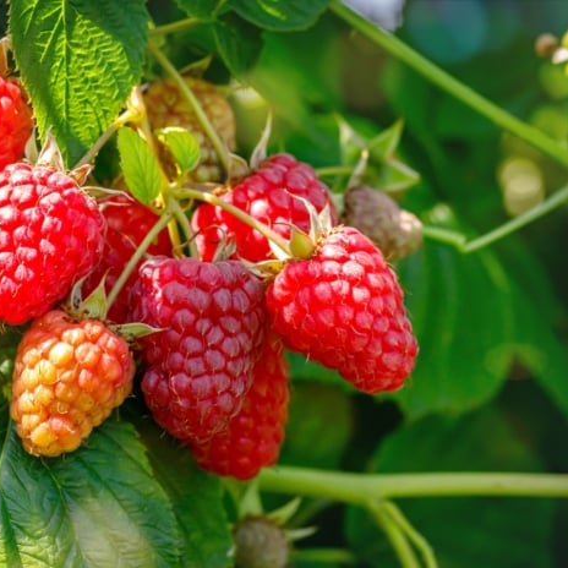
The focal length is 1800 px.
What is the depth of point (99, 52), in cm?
26.4
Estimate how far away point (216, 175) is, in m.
0.283
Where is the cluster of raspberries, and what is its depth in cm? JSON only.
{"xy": [162, 293], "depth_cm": 25.6}
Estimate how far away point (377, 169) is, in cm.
32.2
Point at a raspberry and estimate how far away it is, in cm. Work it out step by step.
Location: (198, 340)
Edges: (196, 438), (198, 262)
Apparent span = √((198 - 196)² + (438 - 262)²) = 176 px
Real span ≈ 2.5 cm
Depth = focal length · real span / apparent span = 1800 · 2.5 / 176 = 25.6 cm
